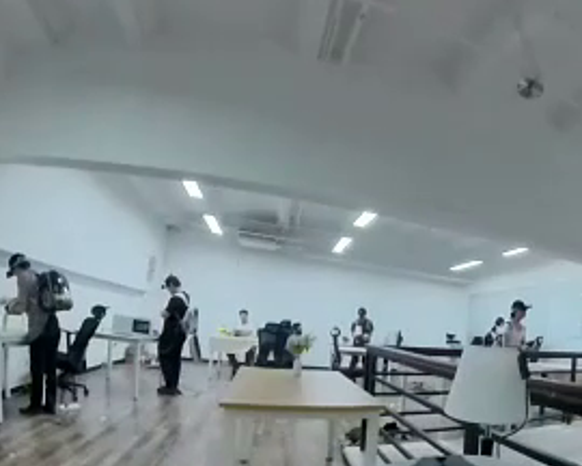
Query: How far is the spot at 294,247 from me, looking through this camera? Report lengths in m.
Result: 6.54 m.
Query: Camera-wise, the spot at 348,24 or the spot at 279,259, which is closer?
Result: The spot at 348,24.
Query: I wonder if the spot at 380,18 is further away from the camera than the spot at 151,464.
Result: Yep.
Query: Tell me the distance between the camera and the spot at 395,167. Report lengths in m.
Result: 2.88 m.
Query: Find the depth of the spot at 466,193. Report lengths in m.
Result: 2.87 m.
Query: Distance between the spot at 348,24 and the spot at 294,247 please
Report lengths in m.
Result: 4.38 m.
